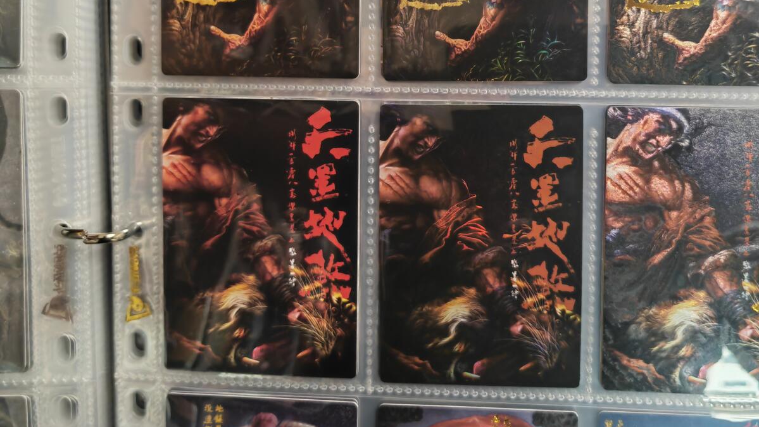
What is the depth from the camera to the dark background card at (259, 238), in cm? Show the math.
Edge pixels: (259, 101), (259, 373)
True size across the line of sight ≈ 8.6 cm
Size in pixels = 373 - 101 = 272 px
Focal length ≈ 720 px
Depth = focal length · true size / size in pixels = 720 · 8.6 / 272 = 22.8 cm
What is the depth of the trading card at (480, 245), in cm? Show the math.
Edge pixels: (480, 106), (480, 385)
True size across the line of sight ≈ 8.7 cm
Size in pixels = 385 - 106 = 279 px
Depth = focal length · true size / size in pixels = 720 · 8.7 / 279 = 22.5 cm
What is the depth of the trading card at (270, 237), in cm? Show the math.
Edge pixels: (258, 101), (258, 374)
True size across the line of sight ≈ 8.7 cm
Size in pixels = 374 - 101 = 273 px
Depth = focal length · true size / size in pixels = 720 · 8.7 / 273 = 22.9 cm
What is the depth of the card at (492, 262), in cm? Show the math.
Edge pixels: (480, 106), (480, 384)
True size across the line of sight ≈ 8.7 cm
Size in pixels = 384 - 106 = 278 px
Depth = focal length · true size / size in pixels = 720 · 8.7 / 278 = 22.5 cm
